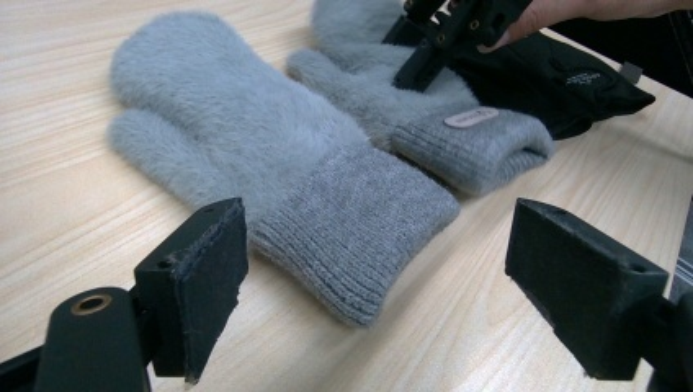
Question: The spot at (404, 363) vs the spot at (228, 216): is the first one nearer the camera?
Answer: no

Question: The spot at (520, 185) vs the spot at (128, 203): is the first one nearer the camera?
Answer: no

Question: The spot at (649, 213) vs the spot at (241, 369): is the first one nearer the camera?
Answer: no

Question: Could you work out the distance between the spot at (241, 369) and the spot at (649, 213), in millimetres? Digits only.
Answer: 268

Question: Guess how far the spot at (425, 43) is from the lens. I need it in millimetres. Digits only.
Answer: 223

